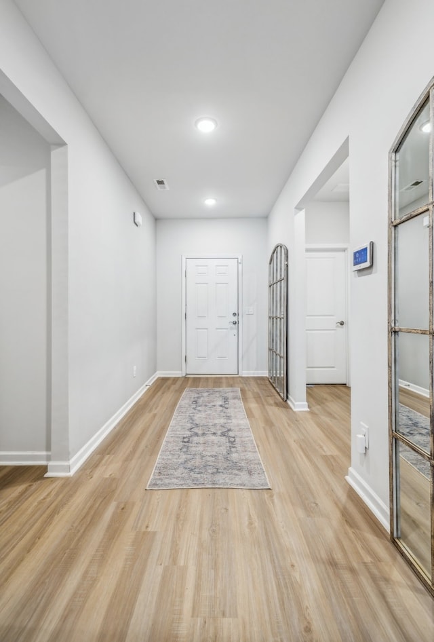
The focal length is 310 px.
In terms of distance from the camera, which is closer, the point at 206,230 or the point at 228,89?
the point at 228,89

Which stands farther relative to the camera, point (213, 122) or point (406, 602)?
point (213, 122)

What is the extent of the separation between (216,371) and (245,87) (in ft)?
12.8

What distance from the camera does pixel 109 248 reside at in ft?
9.51

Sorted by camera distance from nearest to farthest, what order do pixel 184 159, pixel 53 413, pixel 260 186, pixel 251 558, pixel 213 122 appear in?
pixel 251 558
pixel 53 413
pixel 213 122
pixel 184 159
pixel 260 186

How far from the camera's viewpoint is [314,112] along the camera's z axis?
238 cm

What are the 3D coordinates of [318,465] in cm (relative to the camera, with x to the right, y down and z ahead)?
(70, 100, 215)

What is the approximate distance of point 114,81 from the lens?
80.9 inches

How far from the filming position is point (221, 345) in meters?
5.15

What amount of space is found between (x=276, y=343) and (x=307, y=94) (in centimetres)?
279

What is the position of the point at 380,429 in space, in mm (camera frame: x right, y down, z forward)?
(835, 557, 1596)

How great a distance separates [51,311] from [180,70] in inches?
69.8

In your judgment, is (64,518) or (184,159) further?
(184,159)

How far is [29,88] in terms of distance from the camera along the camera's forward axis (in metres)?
1.65

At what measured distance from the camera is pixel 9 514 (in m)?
1.65

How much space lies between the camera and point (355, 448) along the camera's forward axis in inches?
73.7

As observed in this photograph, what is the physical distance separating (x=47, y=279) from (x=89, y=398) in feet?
3.10

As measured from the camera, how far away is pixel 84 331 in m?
2.34

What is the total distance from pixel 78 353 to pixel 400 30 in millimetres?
2516

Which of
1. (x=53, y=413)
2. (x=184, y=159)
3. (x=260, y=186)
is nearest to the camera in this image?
(x=53, y=413)

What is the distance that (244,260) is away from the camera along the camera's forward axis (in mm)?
5102

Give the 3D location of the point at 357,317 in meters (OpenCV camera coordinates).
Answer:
(0.83, -0.02, 1.85)

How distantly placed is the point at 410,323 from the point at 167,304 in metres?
4.20
